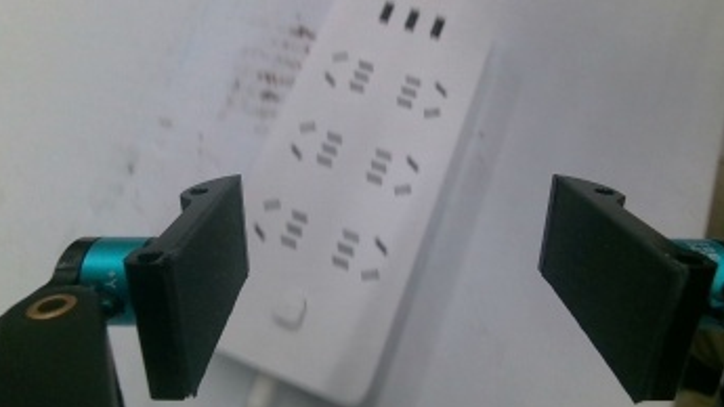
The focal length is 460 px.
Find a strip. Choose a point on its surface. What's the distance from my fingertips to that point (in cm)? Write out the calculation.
Where the fingertips would meet: pixel (393, 231), depth: about 11.4 cm
Strip: pixel (362, 191), depth: about 21.0 cm
Forward = object depth - fingertip depth = 21.0 - 11.4 = 9.6 cm
Right of the fingertips: about -0.6 cm
Down from the fingertips: about -1.2 cm
Total distance = sqrt(forward^2 + right^2 + down^2) = sqrt(9.6^2 + (-0.6)^2 + (-1.2)^2) = 9.7 cm
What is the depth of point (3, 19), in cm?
28.2
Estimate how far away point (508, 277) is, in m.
0.224
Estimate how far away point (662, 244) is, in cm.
7.7
